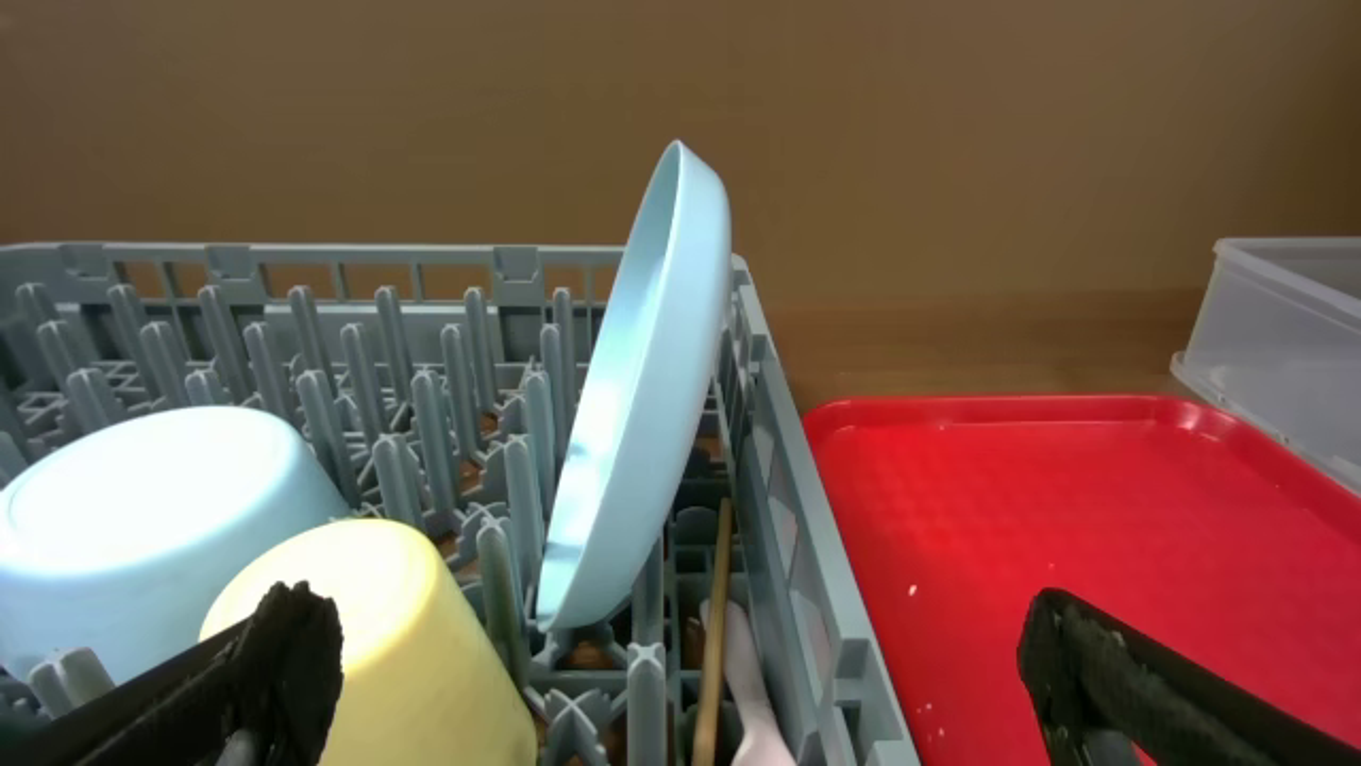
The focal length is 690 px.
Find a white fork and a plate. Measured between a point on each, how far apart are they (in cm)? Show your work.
White fork: at (749, 681), depth ≈ 24.6 cm
Plate: at (636, 384), depth ≈ 17.4 cm
Offset in the image plane ≈ 11.2 cm
Depth offset = 24.6 - 17.4 = 7.2 cm
Total distance = √(offset in the image plane² + depth offset²) = √(11.2² + 7.2²) = 13.3 cm
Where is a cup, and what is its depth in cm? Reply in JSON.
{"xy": [364, 637], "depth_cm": 15.7}
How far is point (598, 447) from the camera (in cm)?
33.8
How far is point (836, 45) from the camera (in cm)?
54.6
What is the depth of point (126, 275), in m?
0.456
